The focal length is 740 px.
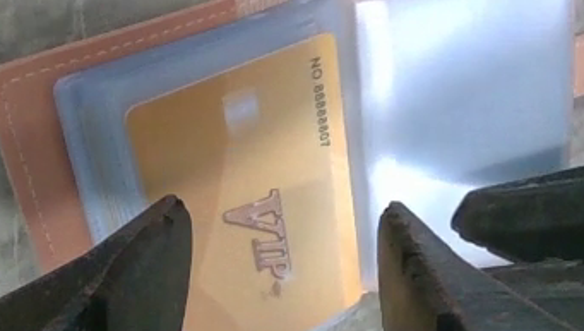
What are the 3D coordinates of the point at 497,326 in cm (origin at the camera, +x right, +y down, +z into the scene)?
(2.4, 1.8, 8.5)

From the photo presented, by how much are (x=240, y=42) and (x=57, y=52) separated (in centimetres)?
3.9

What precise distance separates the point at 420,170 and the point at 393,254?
0.09 metres

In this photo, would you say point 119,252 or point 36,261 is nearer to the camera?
point 119,252

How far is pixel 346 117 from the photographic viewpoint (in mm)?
188

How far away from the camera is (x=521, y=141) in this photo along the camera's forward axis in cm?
21.4

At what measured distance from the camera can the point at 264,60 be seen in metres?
0.17

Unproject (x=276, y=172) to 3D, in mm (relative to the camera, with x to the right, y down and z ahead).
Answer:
(-4, 1, 182)

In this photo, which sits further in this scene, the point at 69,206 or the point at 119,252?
the point at 69,206

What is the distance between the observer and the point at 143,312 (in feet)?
0.35

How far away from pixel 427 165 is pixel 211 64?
0.251 feet

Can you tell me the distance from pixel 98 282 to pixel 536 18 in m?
0.15

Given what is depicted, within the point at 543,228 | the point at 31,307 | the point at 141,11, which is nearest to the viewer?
the point at 31,307

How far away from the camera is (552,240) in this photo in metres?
0.19

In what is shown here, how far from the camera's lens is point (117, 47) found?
159mm

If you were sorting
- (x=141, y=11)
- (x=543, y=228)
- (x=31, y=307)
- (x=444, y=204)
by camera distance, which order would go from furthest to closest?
1. (x=444, y=204)
2. (x=543, y=228)
3. (x=141, y=11)
4. (x=31, y=307)

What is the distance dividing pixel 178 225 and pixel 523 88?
0.12m

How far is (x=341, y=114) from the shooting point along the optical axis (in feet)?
0.61

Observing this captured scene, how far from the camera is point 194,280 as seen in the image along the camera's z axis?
0.18 meters

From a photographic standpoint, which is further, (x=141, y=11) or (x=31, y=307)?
(x=141, y=11)

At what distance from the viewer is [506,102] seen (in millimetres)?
207

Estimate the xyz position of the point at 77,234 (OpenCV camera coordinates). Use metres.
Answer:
(-0.049, 0.015, 0.171)

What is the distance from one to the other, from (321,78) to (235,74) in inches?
0.93
